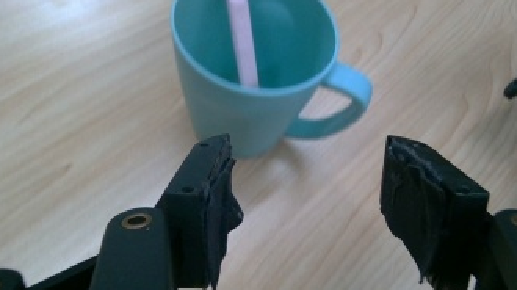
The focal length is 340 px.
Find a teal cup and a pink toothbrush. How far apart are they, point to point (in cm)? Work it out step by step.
Teal cup: pixel (249, 113), depth ≈ 17.9 cm
Pink toothbrush: pixel (243, 58), depth ≈ 18.5 cm
Difference across the image ≈ 3.1 cm
Depth difference = 18.5 − 17.9 = 0.6 cm
Distance = √(difference across the image² + depth difference²) = √(3.1² + 0.6²) = 3.2 cm
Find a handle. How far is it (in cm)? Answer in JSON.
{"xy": [347, 82], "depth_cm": 18.5}
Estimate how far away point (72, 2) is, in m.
0.276
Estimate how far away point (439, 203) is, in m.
0.076
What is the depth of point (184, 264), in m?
0.079
